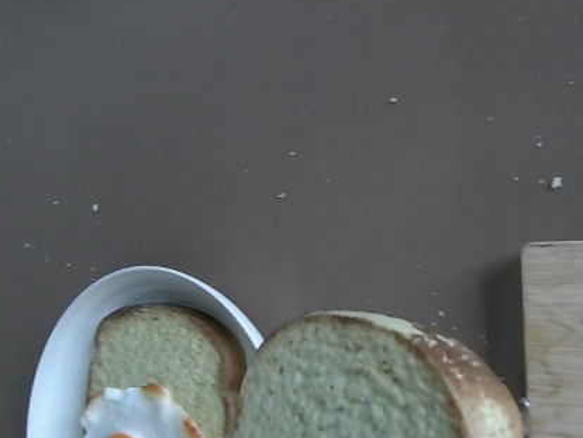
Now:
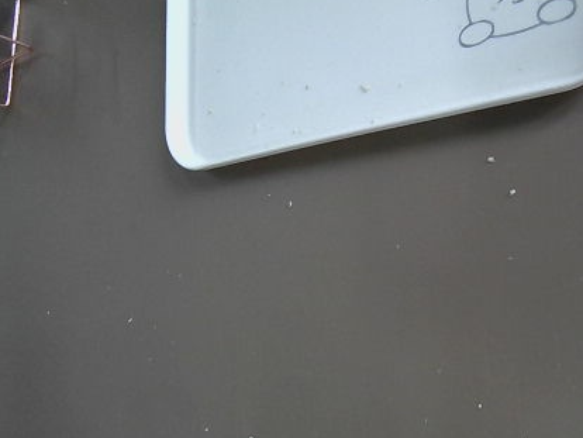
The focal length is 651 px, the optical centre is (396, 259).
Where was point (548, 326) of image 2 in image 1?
[355, 75]
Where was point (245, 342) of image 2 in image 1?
[96, 116]
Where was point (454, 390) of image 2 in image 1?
[273, 142]
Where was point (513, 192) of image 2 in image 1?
out of view
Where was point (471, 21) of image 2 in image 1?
out of view
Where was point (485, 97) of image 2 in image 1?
out of view
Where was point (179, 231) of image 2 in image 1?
[43, 15]
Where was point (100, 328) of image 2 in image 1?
out of view
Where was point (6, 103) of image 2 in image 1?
out of view
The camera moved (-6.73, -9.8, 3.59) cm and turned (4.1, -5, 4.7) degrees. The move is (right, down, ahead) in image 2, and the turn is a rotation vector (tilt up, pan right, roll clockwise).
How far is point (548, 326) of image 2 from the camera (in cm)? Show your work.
In image 1: (355, 75)
Lens distortion: small
With the camera's turn undone = (355, 75) rotated by (-4.1, 5, -4.7) degrees = (399, 126)
Parallax in y = 126 − 326 = -200 px
Pixels from centre = 126 − 259 = -133 px
Depth = (focal length × move down − pixels from centre × move ahead) ÷ parallax = (651 × (-9.8) − (-133) × 3.59) ÷ (-200) = (-6379.8 − (-477.47)) ÷ (-200) = -5902.33 ÷ (-200) = 29.5 cm
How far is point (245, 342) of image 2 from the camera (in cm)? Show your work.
In image 1: (96, 116)
Lens distortion: small
With the camera's turn undone = (96, 116) rotated by (-4.1, 5, -4.7) degrees = (157, 190)
Parallax in y = 190 − 342 = -152 px
Pixels from centre = 190 − 259 = -69 px
Depth = (focal length × move down − pixels from centre × move ahead) ÷ parallax = (651 × (-9.8) − (-69) × 3.59) ÷ (-152) = (-6379.8 − (-247.71)) ÷ (-152) = -6132.09 ÷ (-152) = 40.3 cm
